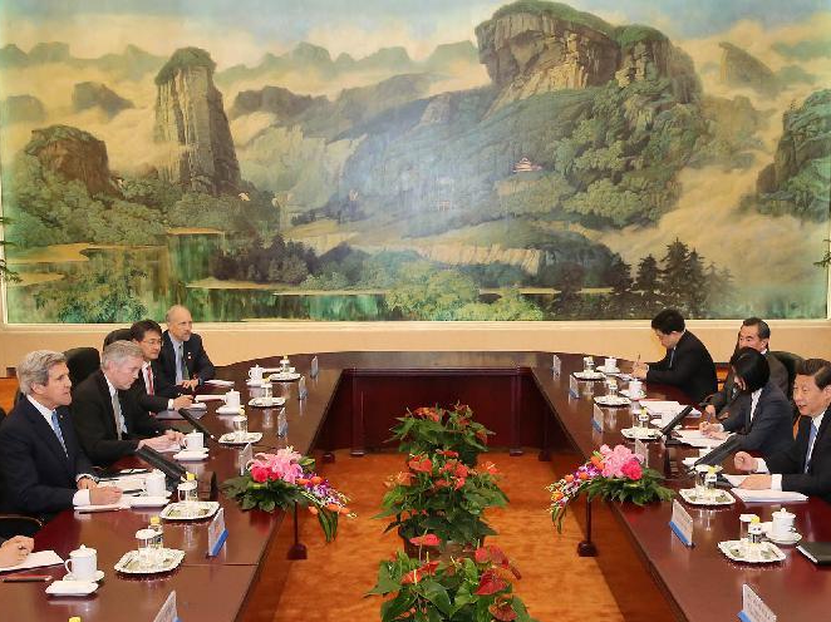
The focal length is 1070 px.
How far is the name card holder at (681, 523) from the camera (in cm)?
341.8
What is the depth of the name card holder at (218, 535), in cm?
333.1
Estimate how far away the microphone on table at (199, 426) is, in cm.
462.9
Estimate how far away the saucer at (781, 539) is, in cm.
330.5
